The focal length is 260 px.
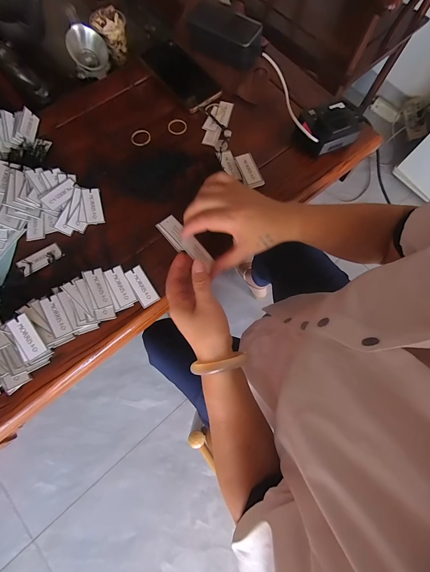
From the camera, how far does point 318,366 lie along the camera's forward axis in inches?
9.31

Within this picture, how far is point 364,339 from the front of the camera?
0.22 metres

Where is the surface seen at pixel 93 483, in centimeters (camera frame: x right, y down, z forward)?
(-46.0, 74.7, 98.2)

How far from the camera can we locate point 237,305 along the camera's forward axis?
1.10m

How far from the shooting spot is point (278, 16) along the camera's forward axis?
36.36 inches

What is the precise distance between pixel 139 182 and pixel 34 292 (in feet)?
0.74

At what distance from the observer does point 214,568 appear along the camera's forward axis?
88.5 centimetres

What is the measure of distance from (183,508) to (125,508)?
21.6 centimetres

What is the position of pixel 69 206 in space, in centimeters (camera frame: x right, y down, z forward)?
(-22.1, -12.2, 39.2)

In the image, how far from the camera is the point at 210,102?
0.46m

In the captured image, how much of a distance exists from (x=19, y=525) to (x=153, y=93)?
1511 millimetres

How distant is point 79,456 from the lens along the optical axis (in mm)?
1014

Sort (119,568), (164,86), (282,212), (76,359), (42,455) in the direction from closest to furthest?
1. (282,212)
2. (76,359)
3. (164,86)
4. (119,568)
5. (42,455)

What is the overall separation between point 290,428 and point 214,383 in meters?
0.09

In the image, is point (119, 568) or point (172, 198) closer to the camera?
point (172, 198)

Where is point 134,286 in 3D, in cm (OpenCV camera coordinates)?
(-11.2, 0.0, 36.1)

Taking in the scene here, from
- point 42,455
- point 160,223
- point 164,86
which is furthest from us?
point 42,455

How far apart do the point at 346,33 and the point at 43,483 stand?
2022 mm

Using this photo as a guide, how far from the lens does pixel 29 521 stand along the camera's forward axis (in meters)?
0.99

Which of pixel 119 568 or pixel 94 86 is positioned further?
pixel 119 568

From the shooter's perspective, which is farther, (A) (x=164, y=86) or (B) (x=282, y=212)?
(A) (x=164, y=86)

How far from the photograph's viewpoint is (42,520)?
0.99 m

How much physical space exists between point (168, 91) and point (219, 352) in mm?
477
